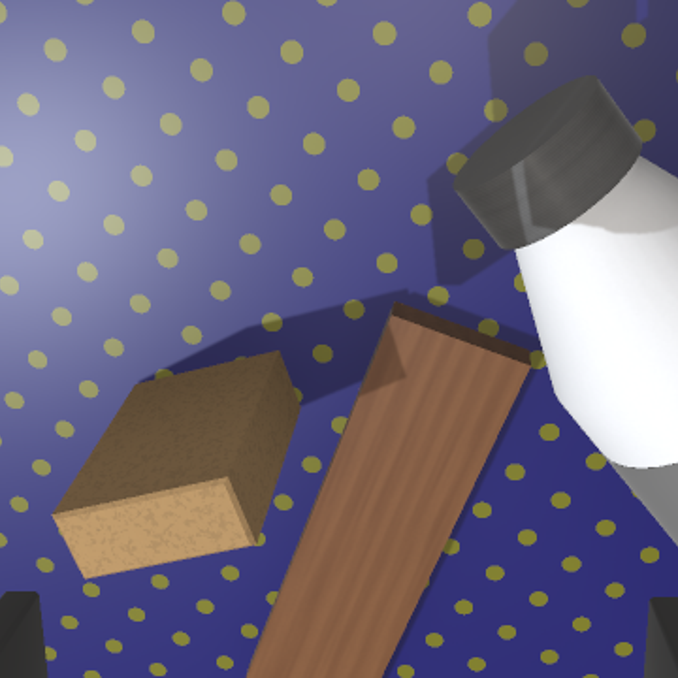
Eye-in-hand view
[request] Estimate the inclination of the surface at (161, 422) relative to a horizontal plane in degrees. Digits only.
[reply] 90
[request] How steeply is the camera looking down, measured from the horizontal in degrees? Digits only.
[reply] 63
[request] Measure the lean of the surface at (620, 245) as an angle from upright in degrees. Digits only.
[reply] 65
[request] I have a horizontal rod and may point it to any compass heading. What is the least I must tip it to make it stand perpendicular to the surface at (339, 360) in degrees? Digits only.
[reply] 90
